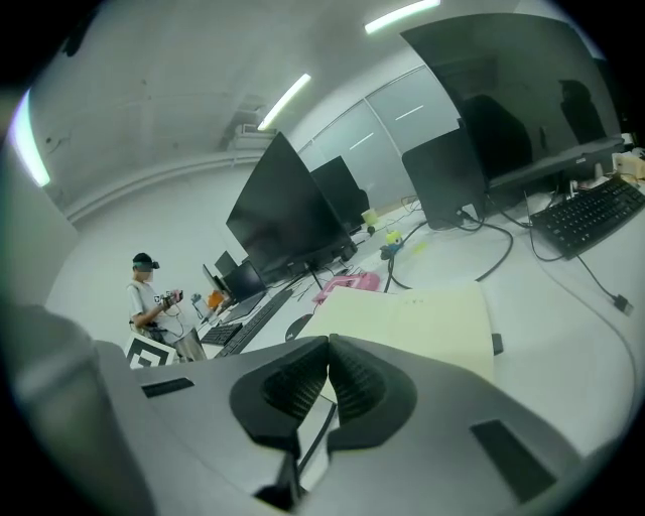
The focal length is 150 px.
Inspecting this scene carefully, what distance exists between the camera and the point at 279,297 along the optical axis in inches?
24.98

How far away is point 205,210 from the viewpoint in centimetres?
242.8

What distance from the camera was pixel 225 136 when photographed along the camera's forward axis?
2.49 meters

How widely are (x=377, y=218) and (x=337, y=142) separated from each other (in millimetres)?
2542

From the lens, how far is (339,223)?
1.374 feet

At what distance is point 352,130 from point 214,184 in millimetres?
2938

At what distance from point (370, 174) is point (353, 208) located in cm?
219.1

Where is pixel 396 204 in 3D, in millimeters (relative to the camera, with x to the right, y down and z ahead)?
(1340, -1040, 2642)

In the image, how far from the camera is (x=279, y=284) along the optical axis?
0.89m

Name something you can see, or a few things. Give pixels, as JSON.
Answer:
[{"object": "notebook", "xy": [423, 307]}, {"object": "person", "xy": [149, 297]}]

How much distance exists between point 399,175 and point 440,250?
273.4cm

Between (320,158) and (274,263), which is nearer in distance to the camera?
(274,263)

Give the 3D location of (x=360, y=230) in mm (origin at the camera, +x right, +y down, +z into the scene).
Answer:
(237, -196, 1010)

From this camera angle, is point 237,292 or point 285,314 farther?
point 237,292

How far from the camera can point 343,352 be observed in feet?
0.27

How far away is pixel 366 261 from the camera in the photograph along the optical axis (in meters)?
0.45

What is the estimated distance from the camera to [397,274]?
1.181ft
